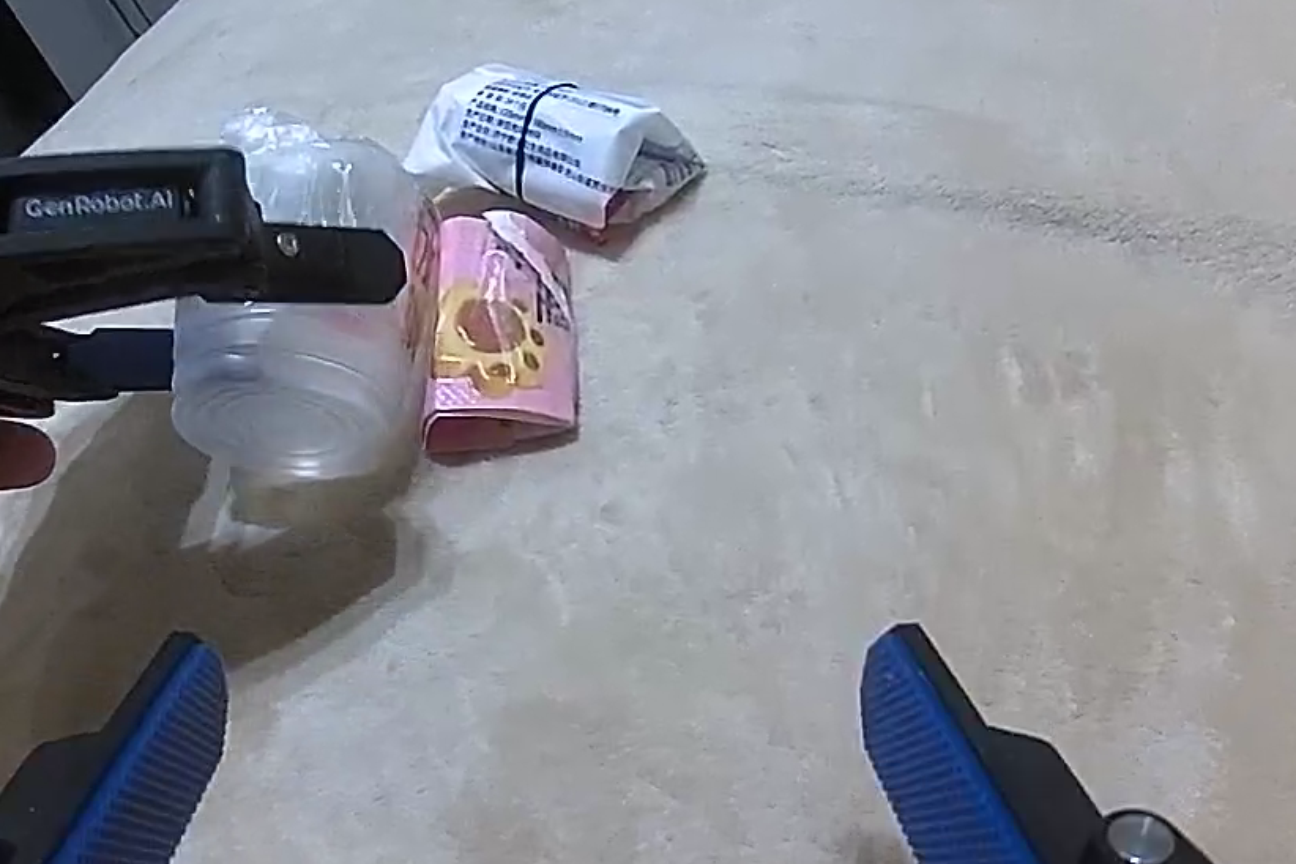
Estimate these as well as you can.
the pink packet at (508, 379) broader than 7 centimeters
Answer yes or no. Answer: No.
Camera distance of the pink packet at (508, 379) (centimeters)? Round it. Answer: 25 centimeters.
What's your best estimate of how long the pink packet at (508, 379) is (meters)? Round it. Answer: 0.07 meters.
